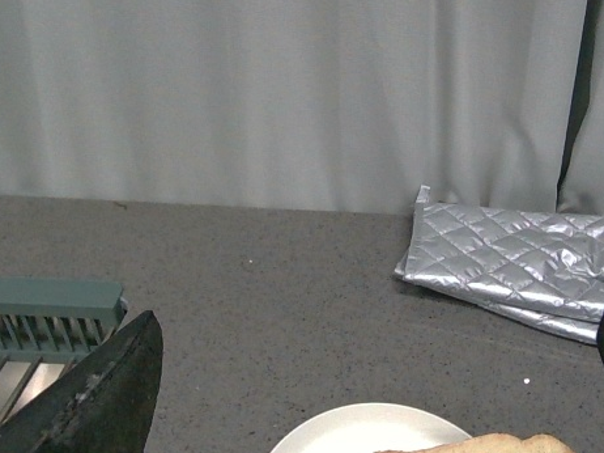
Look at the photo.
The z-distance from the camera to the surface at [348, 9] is 53.4 cm.
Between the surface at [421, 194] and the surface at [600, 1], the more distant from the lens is the surface at [421, 194].
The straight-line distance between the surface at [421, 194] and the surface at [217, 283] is 25.9 cm.
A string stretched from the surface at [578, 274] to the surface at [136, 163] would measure 51.9 cm.
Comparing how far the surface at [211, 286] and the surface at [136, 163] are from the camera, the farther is the surface at [136, 163].
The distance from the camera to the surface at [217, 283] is 54.3 cm.
